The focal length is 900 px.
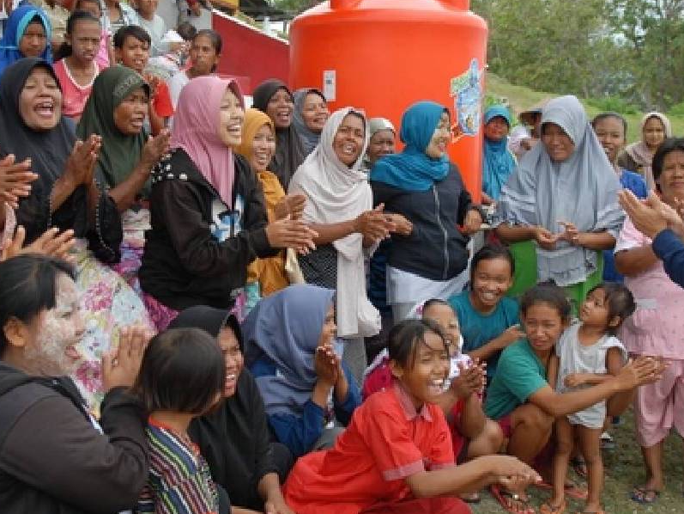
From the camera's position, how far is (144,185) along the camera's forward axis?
12.9 ft

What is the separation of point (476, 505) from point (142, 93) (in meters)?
2.53

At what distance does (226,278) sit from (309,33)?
279 cm

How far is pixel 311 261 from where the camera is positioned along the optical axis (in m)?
4.64

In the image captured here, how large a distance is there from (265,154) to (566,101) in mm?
1758

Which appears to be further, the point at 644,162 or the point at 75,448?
the point at 644,162

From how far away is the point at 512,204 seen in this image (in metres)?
5.24

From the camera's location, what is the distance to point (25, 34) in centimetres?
492

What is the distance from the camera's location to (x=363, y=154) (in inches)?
193

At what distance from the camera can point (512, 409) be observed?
4598 millimetres

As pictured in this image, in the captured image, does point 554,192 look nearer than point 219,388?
No

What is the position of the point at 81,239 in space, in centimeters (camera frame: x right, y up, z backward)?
(-108, 7, -367)

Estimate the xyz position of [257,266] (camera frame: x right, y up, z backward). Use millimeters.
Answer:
(-417, -49, -4426)

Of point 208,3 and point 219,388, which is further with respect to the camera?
point 208,3

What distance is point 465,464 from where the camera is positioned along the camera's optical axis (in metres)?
3.07

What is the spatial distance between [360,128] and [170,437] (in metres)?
2.67

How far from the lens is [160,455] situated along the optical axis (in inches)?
94.6

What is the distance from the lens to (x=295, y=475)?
3384mm

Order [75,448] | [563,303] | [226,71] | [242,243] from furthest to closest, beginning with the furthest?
1. [226,71]
2. [563,303]
3. [242,243]
4. [75,448]

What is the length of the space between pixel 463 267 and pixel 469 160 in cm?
141

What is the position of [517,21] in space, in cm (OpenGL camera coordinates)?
(662, 894, -3454)

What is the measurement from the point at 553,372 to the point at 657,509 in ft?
2.82

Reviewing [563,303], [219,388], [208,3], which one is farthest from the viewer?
[208,3]
